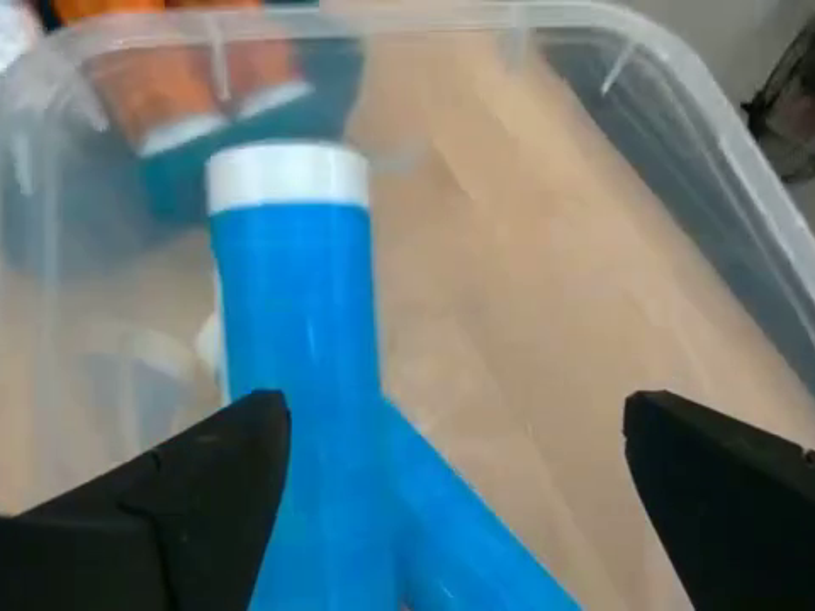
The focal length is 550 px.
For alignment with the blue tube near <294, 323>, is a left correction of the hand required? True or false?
true
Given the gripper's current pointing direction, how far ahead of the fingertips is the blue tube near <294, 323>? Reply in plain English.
Along where the gripper points, the separation between its tips and the blue tube near <294, 323> is 3 cm.
